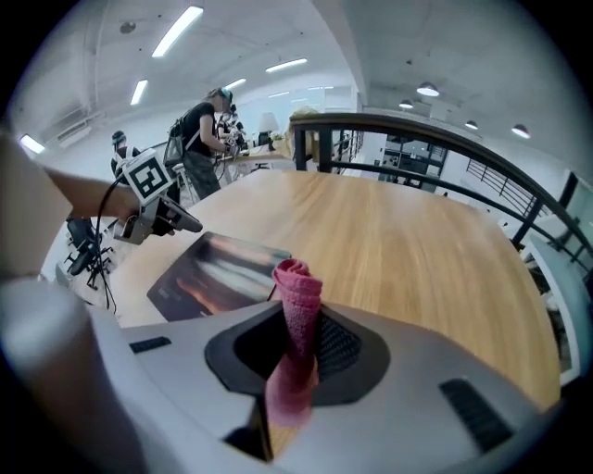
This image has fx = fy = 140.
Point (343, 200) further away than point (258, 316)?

Yes

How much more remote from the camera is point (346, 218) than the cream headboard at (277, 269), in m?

Cream headboard not visible

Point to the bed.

Bed not visible

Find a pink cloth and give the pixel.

(296, 315)

